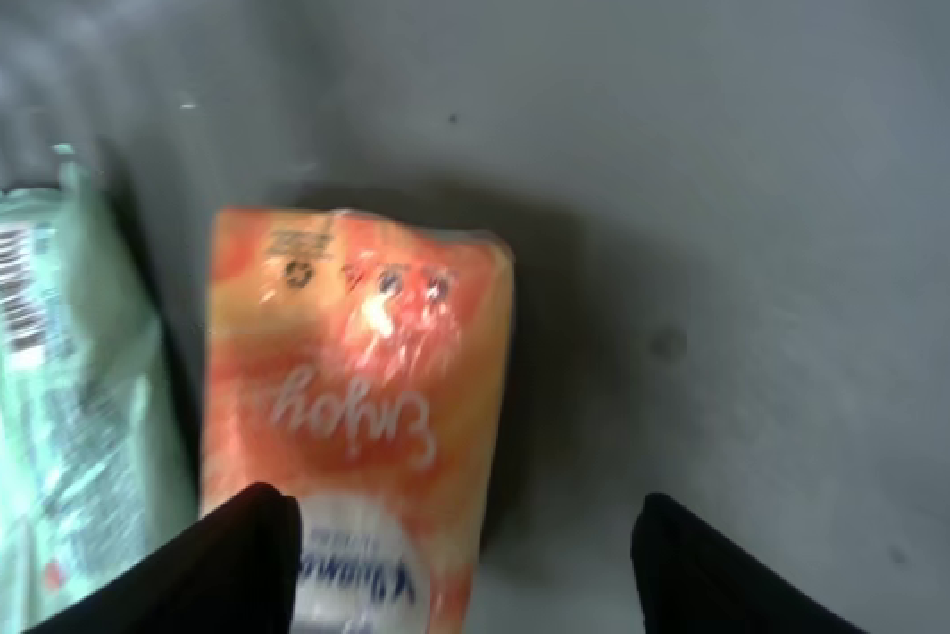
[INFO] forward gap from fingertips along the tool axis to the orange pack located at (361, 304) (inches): 0.7
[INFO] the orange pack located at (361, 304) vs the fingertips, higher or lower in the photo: higher
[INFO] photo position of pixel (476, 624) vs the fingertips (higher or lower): lower
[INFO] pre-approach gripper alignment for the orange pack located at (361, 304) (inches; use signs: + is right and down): -0.6, -1.2
